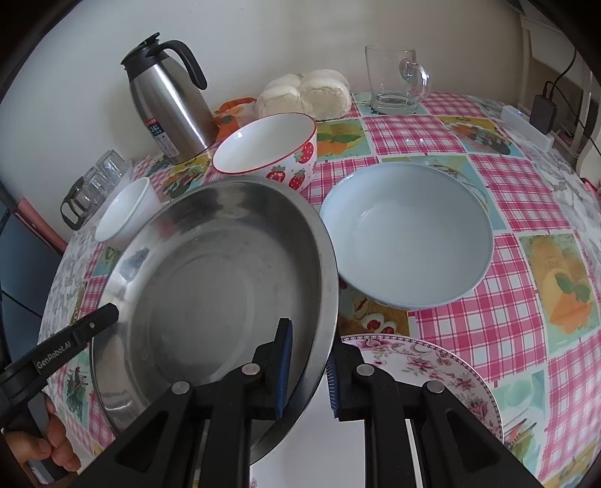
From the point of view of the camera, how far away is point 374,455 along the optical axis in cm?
4.2

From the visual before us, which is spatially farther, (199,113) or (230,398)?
(199,113)

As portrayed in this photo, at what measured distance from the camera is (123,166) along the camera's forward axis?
45.7 cm

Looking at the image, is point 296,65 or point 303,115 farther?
point 296,65

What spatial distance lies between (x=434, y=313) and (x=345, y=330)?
6.8cm

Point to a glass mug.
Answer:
(394, 81)

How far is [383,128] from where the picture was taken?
26.7cm

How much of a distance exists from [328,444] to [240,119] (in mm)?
442

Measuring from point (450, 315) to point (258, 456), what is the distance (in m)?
0.152

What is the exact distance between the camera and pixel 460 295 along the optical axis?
9.6 centimetres

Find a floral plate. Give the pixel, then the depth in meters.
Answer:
[443,372], 0.110 meters

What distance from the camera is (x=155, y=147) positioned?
493 mm

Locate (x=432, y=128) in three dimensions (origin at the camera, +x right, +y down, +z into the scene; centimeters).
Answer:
(18.4, -19.5, 25.2)

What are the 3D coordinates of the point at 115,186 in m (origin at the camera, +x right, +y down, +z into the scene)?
(-0.511, -0.213, 0.440)

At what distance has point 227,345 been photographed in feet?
0.471

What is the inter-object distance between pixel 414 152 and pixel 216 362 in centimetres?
29.4

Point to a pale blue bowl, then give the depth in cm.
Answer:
(409, 237), 15.4 cm

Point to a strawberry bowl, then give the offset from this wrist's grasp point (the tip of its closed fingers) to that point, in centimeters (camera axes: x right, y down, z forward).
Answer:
(269,150), offset (-4.5, -17.8, 13.0)

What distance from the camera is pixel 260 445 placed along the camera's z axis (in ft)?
0.249

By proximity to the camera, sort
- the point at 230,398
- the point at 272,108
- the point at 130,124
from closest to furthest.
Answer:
the point at 230,398, the point at 272,108, the point at 130,124

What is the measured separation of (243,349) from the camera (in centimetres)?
14.0
